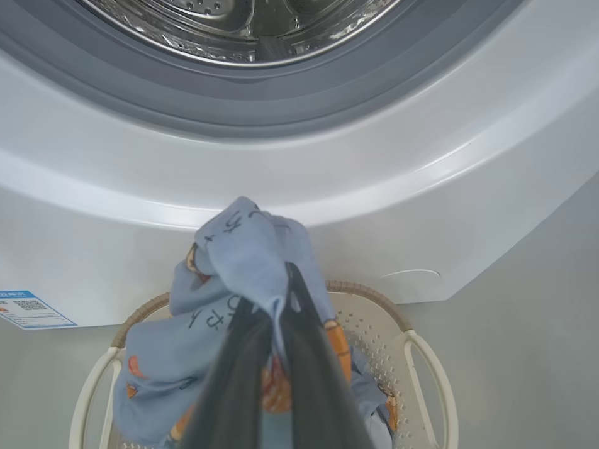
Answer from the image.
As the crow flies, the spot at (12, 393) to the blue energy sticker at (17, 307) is 14 cm.
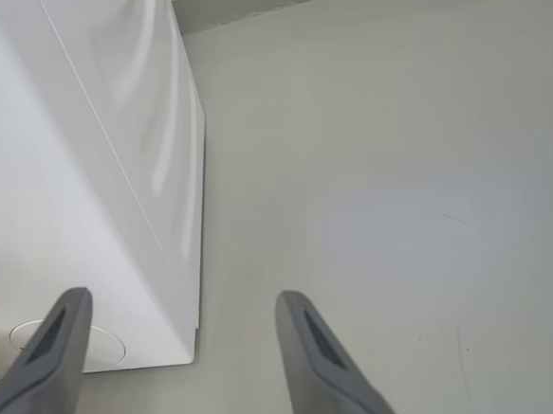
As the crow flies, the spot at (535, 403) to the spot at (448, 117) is 35 cm.
